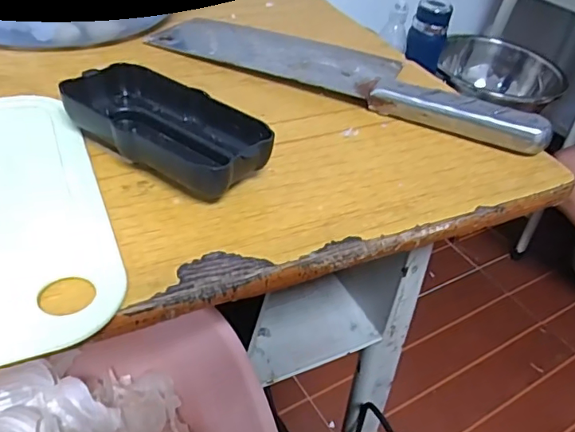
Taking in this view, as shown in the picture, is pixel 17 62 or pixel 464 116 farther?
pixel 17 62

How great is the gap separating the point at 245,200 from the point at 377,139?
101mm

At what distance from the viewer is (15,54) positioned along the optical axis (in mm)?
352

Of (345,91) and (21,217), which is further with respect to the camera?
(345,91)

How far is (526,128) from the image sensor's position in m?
0.304

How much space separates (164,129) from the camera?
28.6cm

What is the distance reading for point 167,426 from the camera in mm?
280

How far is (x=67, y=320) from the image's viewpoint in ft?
0.612

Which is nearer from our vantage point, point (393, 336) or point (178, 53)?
point (178, 53)

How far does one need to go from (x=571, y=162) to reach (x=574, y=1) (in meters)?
0.363

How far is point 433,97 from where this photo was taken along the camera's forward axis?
320mm

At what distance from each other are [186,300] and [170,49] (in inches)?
9.33

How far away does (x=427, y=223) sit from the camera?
0.253 m

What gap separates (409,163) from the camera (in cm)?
29.5

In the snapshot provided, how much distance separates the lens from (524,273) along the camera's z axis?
154.3cm

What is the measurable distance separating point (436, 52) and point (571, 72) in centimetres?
103.4

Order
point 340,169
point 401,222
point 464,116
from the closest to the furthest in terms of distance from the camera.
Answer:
point 401,222
point 340,169
point 464,116

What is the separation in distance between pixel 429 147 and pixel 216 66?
160 millimetres

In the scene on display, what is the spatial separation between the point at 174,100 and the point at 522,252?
1453 millimetres

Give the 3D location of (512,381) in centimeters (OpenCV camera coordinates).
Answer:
(52.4, 38.5, 121.5)

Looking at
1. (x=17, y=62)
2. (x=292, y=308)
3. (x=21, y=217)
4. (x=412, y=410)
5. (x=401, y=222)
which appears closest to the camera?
(x=21, y=217)

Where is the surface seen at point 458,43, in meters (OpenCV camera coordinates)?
(0.393, -0.397, 1.201)

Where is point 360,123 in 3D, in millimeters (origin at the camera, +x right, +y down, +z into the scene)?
(45, -57, 324)
